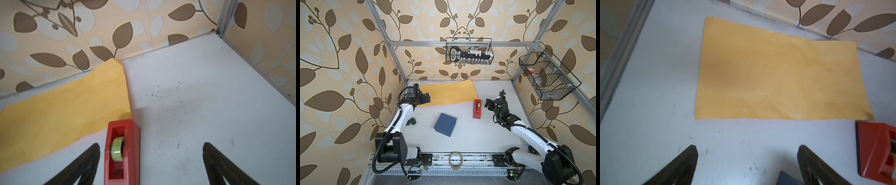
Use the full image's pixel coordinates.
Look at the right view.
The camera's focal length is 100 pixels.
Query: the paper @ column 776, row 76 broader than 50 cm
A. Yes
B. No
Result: B
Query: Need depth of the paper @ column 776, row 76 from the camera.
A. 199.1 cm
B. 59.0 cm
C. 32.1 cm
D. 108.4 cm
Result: C
